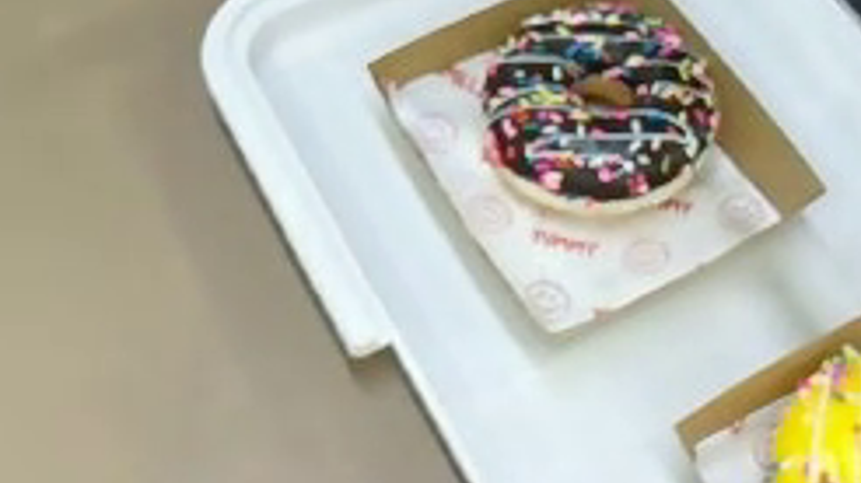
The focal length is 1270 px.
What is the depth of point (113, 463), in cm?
44.7
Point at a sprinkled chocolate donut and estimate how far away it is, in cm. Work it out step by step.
Location: (593, 96)
Edge pixels: (484, 108), (715, 108)
Span in pixels = 715 - 484 = 231 px
Real span ≈ 9.1 cm
Depth = focal length · real span / span in pixels = 1270 · 9.1 / 231 = 50.0 cm
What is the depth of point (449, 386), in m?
0.457
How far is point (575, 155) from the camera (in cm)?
48.0
